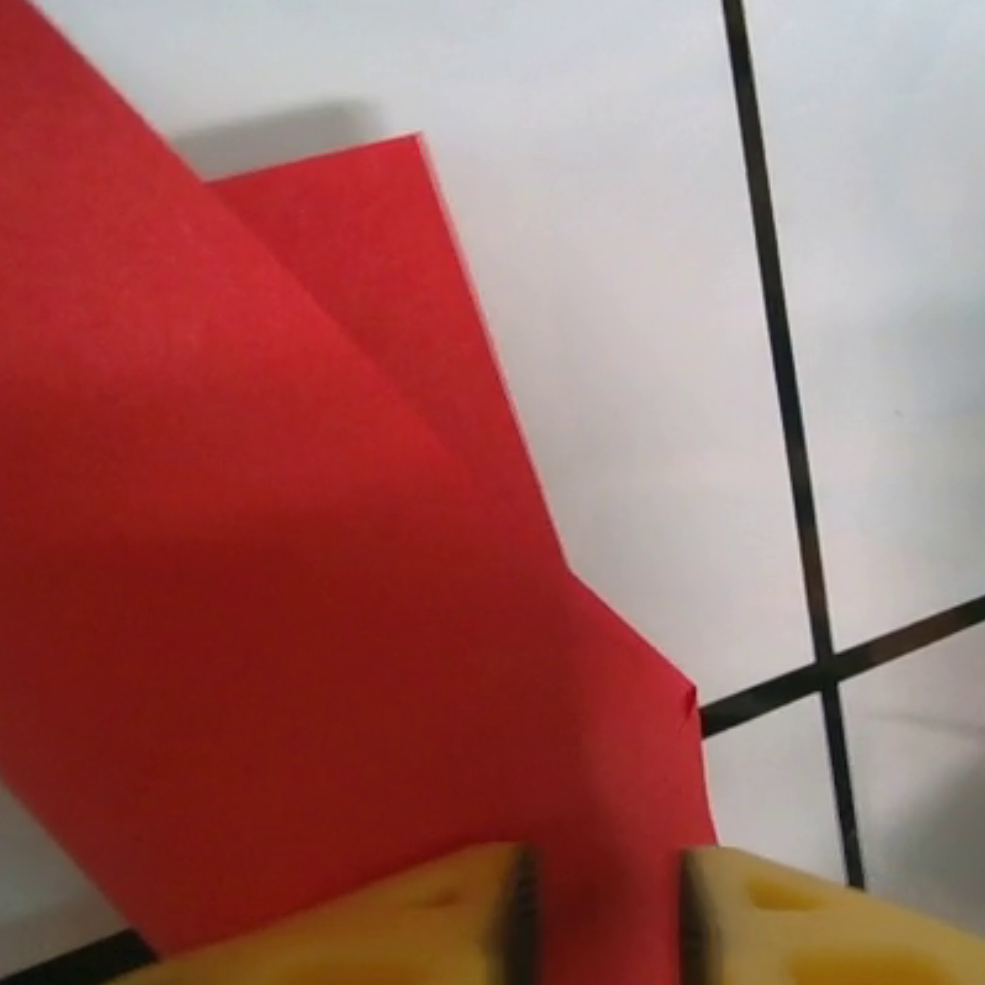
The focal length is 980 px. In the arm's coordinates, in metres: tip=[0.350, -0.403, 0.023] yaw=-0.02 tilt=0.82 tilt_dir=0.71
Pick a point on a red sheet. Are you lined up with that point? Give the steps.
Red sheet: pixel (206, 541)
Where the gripper would land if lowered straight down: (573, 876)
Error right in the picture ≈ -0.037 m
Error up in the picture ≈ 0.033 m
Picture right, in the arm's axes = (cos(yaw), sin(yaw)) = (cos(-0.02), sin(-0.02)) = (1.000, -0.020)
Picture up, in the arm's axes = (-sin(yaw), cos(yaw)) = (0.020, 1.000)
Move = error right · picture right + error up · picture up = -0.037 · (1.000, -0.020) + 0.033 · (0.020, 1.000) = (-0.036, 0.034) m
New position = tip + move = (0.350, -0.403) + (-0.036, 0.034) = (0.314, -0.369) m
Distance to move = √((-0.036)² + 0.034²) = 0.050 m
Lined up (within 0.02 m)? 0.050 ≥ 0.02, so no
